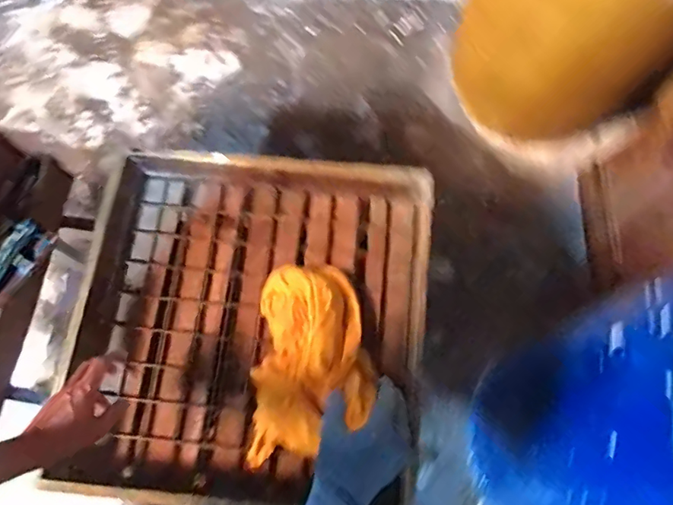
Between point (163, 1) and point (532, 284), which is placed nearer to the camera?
point (532, 284)

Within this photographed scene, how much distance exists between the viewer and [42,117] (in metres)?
1.777

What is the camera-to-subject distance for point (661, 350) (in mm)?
637

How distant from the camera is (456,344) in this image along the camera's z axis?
1.536 metres

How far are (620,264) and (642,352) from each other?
85.6 centimetres

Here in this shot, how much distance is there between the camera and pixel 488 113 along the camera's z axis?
168.6cm

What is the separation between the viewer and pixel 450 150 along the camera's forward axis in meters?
1.797

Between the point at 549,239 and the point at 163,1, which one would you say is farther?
the point at 163,1

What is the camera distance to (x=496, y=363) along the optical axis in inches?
54.45

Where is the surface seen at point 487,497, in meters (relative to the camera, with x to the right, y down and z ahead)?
(0.386, 0.626, 1.291)

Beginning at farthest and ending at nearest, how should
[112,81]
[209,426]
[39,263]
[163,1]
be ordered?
[163,1], [112,81], [39,263], [209,426]

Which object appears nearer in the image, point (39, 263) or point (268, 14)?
point (39, 263)

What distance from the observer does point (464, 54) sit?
1.541m

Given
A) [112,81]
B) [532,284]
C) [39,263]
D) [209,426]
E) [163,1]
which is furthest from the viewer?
[163,1]

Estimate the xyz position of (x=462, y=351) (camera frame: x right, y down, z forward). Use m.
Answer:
(0.375, 0.295, 1.505)

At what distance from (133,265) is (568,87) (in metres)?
1.260

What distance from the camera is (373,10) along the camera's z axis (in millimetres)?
1853

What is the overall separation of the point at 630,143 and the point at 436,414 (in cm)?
98.0

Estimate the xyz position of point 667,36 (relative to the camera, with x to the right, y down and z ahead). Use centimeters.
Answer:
(75.4, -49.3, 115.4)

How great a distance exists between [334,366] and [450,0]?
1.622 m

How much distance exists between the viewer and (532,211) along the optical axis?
1.730 metres

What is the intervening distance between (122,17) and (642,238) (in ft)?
6.354

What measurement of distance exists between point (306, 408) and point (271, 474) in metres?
0.124
